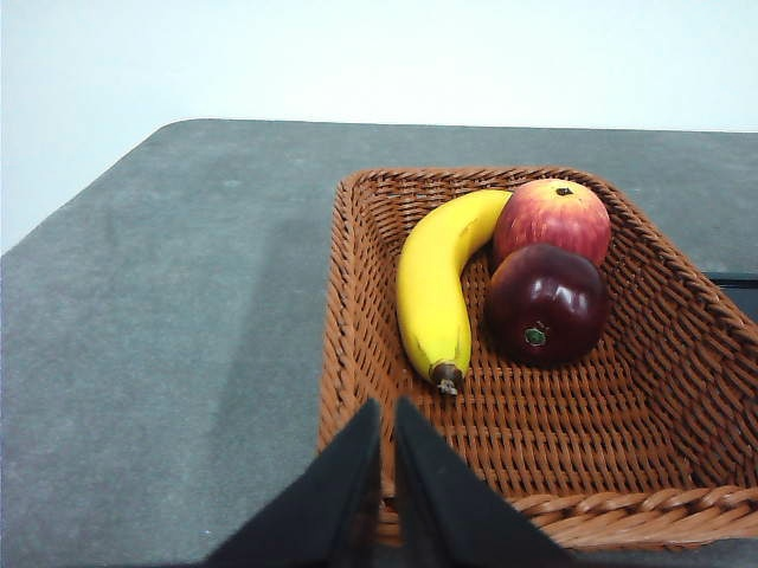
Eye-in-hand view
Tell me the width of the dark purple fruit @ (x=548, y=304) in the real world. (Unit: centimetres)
6.1 centimetres
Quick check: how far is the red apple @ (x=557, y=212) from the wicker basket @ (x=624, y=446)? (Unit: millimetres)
135 millimetres
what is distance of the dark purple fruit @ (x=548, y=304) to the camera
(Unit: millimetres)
269 millimetres
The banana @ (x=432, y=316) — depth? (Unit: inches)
10.6 inches
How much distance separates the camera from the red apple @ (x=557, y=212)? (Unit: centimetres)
31.7 centimetres
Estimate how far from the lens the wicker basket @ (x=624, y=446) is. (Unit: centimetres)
25.2 centimetres
